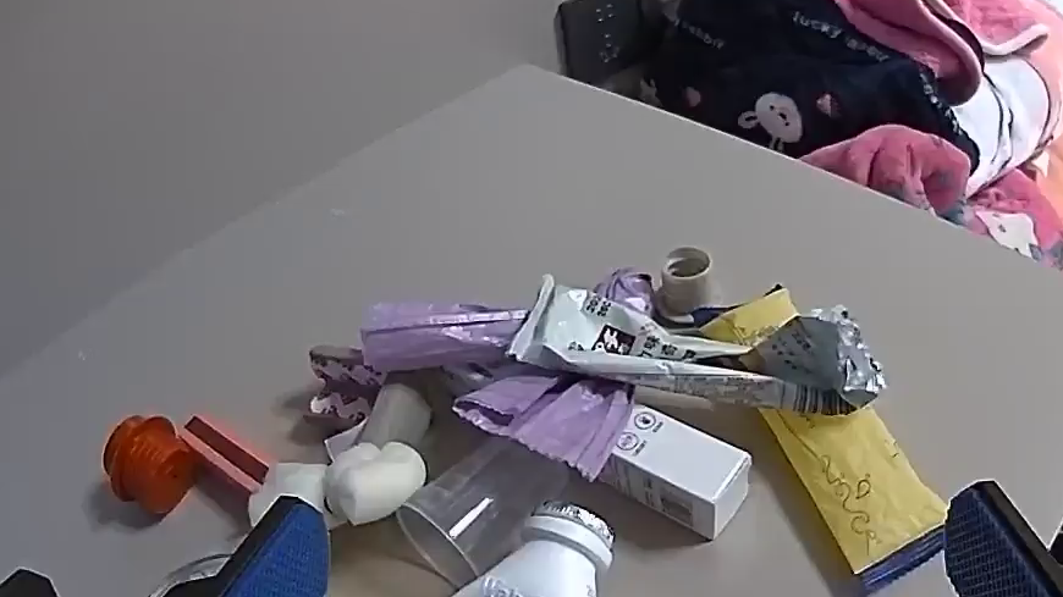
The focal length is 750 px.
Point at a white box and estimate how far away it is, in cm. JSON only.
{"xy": [672, 466], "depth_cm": 26.5}
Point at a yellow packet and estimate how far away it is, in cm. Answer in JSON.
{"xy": [849, 460], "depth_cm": 27.1}
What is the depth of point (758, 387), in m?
0.284
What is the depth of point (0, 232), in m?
0.334
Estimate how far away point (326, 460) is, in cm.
31.0
